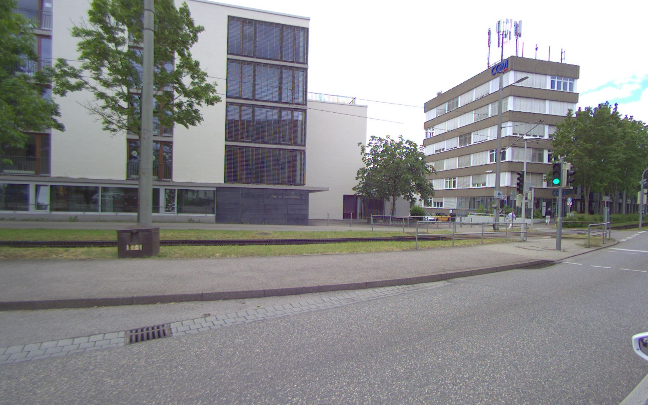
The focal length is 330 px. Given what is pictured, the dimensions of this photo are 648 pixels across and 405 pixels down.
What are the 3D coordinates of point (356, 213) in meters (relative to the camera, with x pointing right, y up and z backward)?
(3.04, -0.82, -33.80)

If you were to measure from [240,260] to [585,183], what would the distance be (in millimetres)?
42373

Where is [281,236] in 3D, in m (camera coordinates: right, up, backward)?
(-1.99, -1.35, -14.87)

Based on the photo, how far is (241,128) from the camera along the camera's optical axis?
22028 mm

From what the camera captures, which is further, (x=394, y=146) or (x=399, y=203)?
(x=399, y=203)

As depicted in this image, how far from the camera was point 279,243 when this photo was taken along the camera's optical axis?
37.5 feet

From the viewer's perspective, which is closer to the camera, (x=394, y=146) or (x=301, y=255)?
(x=301, y=255)

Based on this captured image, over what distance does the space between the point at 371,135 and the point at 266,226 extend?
1385cm

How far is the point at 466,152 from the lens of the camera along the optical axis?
53.7m

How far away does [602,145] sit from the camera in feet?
111

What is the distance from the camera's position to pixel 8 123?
773 centimetres

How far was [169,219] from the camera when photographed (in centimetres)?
1942

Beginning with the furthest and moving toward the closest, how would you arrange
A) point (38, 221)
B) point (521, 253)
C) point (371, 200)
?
point (371, 200)
point (38, 221)
point (521, 253)

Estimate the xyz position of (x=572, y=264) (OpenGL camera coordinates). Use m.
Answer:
(7.02, -1.62, -9.49)

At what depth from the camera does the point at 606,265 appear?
30.7 feet

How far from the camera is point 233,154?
71.9 ft

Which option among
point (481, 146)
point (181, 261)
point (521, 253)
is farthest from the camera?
point (481, 146)

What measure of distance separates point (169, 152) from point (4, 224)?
8813 mm

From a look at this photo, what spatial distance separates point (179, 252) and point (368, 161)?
2184cm

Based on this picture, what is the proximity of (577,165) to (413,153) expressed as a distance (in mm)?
20334

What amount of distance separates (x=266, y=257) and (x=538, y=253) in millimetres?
8997

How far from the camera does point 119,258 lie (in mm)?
7353

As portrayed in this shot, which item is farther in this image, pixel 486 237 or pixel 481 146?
pixel 481 146
